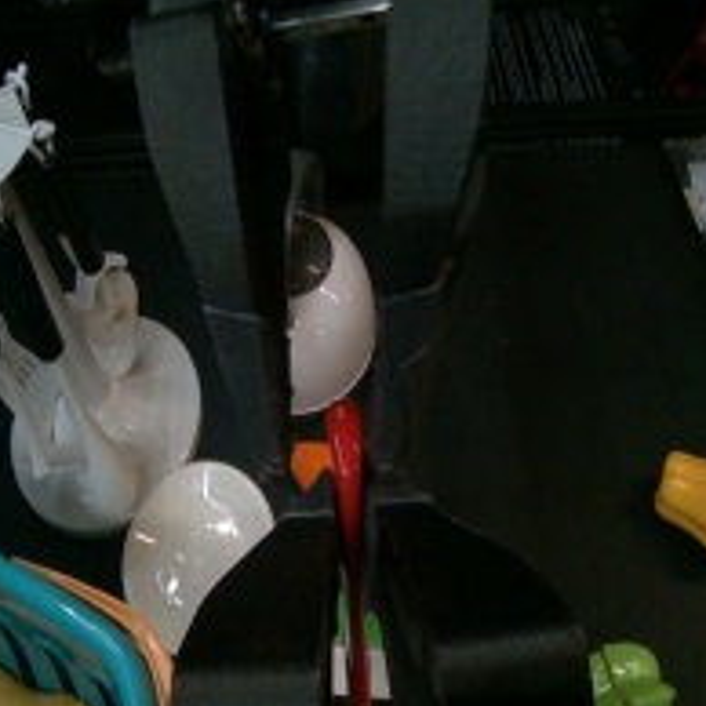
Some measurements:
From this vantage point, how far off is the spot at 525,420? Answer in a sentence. I'd say 17.0 inches.
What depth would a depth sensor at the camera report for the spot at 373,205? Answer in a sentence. The spot at 373,205 sits about 20.7 inches away.
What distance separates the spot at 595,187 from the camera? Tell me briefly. Close to 21.3 inches.
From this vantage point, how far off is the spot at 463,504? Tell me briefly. Roughly 15.8 inches.
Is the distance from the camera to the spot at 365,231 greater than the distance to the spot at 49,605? Yes
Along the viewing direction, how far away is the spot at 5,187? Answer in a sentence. Its depth is about 10.5 inches.
